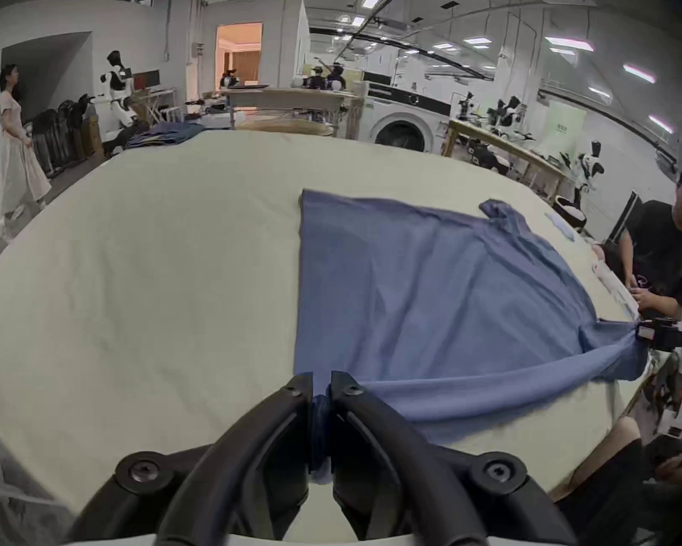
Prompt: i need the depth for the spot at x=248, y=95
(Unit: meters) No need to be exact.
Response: 1.12 meters.

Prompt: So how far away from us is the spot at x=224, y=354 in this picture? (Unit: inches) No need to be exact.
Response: 8 inches.

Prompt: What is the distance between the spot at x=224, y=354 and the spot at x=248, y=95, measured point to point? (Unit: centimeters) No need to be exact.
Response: 154 centimeters.

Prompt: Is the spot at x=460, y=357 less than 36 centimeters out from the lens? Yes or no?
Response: Yes.

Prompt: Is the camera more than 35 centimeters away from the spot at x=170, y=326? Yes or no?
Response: No.

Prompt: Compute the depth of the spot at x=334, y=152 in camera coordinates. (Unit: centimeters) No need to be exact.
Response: 71 centimeters.

